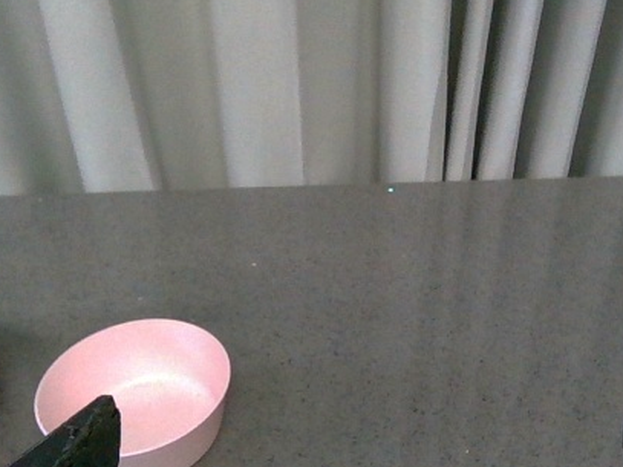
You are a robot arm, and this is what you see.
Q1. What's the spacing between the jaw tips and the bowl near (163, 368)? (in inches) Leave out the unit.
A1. 14.7

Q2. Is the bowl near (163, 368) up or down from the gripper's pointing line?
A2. down

